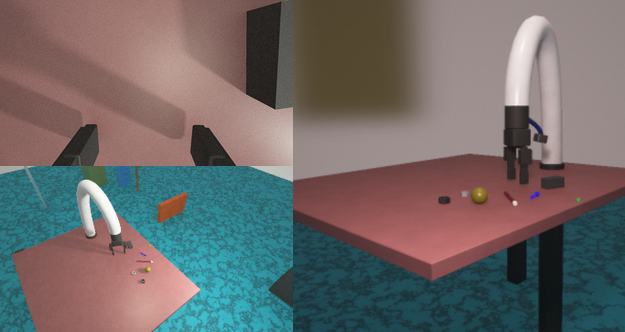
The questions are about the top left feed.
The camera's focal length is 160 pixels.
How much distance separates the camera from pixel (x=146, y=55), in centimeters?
11.5 cm.
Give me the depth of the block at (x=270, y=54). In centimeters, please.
9.3 cm.
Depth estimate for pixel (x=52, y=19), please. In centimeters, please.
10.8 cm.
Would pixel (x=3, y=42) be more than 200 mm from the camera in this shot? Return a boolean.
False
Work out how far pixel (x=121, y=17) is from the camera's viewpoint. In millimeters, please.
109 mm.
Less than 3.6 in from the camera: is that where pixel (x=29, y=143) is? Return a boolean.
False
